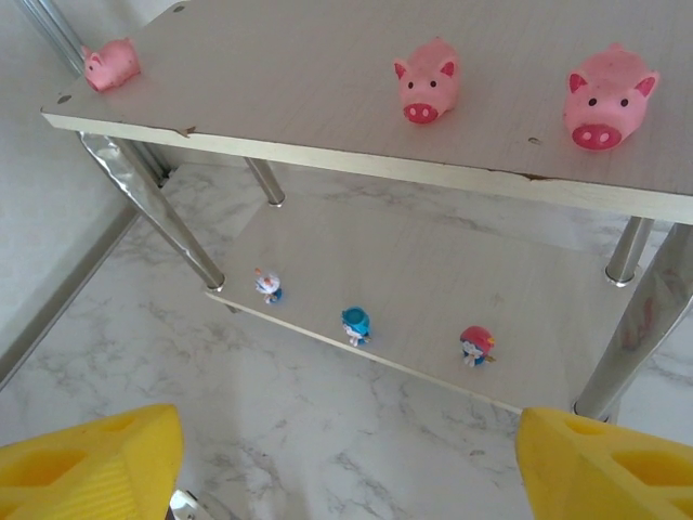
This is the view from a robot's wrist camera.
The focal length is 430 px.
Input: Which would a tape measure from the camera show a smaller reading for, the pink pig toy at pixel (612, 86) or the white-and-blue figurine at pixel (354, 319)?
Output: the pink pig toy
Input: Would a gripper starting at the right edge of the image have less or more risk of hitting the pink pig toy than one at the left edge?
Output: more
Input: To correct an aim that landed on the pink pig toy when the white-and-blue figurine was the target, which way in the image should it move, right or left?
Output: left
Input: Scanning the photo bottom row first and moving up, which gets encountered earlier, the pink pig toy or the white-and-blue figurine?
Output: the white-and-blue figurine
